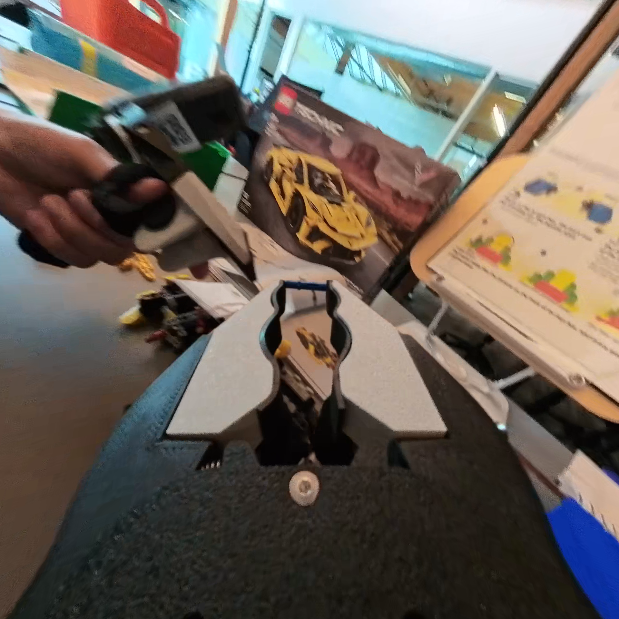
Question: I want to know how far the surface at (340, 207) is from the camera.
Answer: Roughly 46.7 cm

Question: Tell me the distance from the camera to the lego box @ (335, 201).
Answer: Roughly 47.0 cm

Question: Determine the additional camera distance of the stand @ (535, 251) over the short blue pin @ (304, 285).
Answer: Roughly 20.7 cm

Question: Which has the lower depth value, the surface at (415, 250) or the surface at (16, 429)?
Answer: The surface at (16, 429)

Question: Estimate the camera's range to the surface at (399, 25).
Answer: Roughly 343.1 cm

